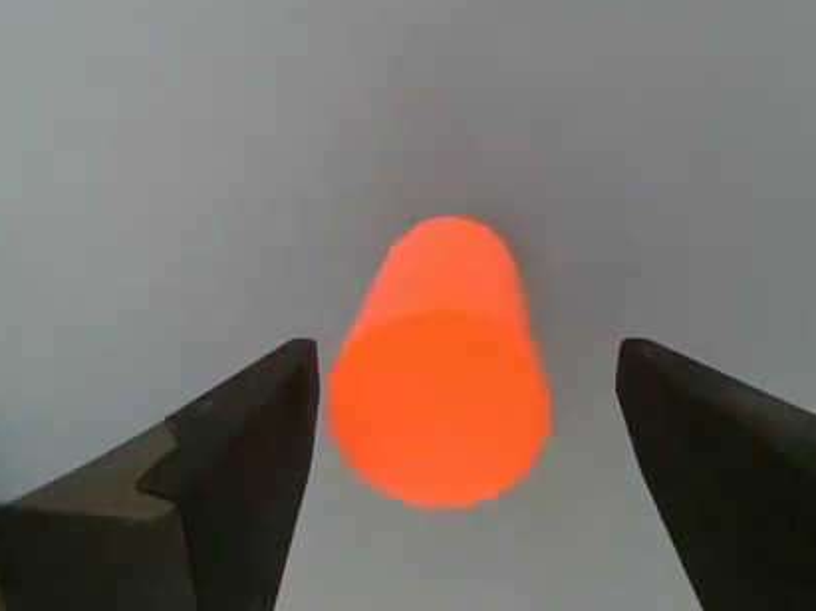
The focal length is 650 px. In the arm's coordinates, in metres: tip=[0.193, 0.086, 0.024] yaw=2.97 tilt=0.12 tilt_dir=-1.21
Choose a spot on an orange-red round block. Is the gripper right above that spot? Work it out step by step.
Orange-red round block: at (441, 383)
Where the gripper would land: (467, 371)
Offset right in the image ≈ -0.005 m
Offset up in the image ≈ 0.010 m
Image right, in the arm's axes = (cos(yaw), sin(yaw)) = (cos(2.97), sin(2.97)) = (-0.985, 0.171)
Image up, in the arm's axes = (-sin(yaw), cos(yaw)) = (-0.171, -0.985)
Move = offset right × image right + offset up × image up = -0.005 × (-0.985, 0.171) + 0.010 × (-0.171, -0.985) = (0.003, -0.011) m
Goal = tip + move = (0.193, 0.086) + (0.003, -0.011) = (0.196, 0.075) m
Length of the move = √(0.003² + (-0.011)²) = 0.011 m
Lined up (within 0.02 m)? 0.011 < 0.02, so yes
